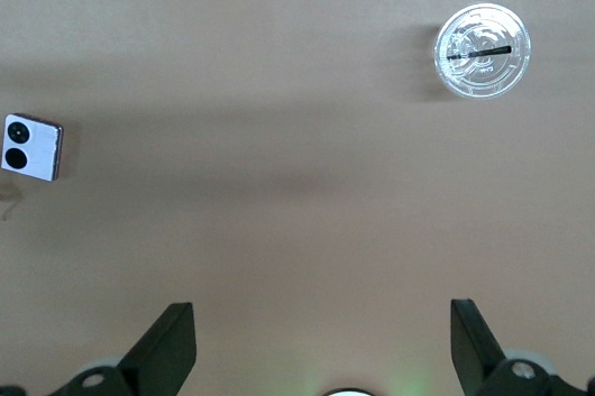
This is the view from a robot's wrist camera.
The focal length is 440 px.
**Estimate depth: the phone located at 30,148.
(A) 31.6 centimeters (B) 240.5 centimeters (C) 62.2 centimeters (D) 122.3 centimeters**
(C) 62.2 centimeters

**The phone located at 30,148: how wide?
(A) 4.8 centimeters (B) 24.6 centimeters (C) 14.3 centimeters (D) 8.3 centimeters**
(D) 8.3 centimeters

